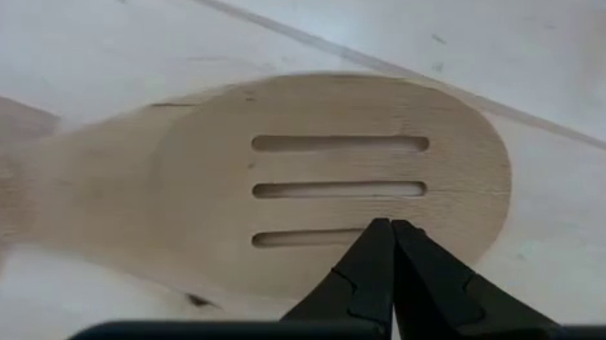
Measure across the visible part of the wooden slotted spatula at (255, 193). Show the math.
True span ~ 12.2 cm
Endpoints: (27, 241), (502, 142)
Span in the image = sqrt((502 - 27)**2 + (241 - 142)**2) = 485 px
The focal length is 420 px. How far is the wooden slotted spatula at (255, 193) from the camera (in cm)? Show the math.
Distance = focal length * true span / span in the image = 420 * 12.2 / 485 = 10.6 cm
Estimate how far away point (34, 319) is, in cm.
10.1
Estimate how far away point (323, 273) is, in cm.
11.0
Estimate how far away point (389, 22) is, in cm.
11.1
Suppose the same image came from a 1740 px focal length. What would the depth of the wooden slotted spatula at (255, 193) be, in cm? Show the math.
Distance = focal length * true span / span in the image = 1740 * 12.2 / 485 = 43.8 cm
